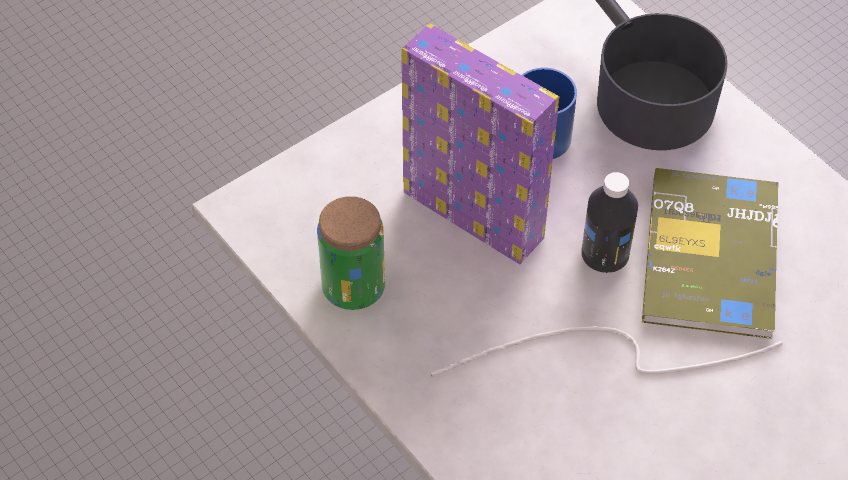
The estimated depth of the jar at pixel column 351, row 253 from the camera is 6.3 feet.
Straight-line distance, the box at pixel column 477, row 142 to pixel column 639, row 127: 1.0 feet.
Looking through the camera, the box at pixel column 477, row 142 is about 6.3 feet away.
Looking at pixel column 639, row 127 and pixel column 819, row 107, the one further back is pixel column 819, row 107.
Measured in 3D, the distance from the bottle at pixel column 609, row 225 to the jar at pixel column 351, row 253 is 1.1 feet.
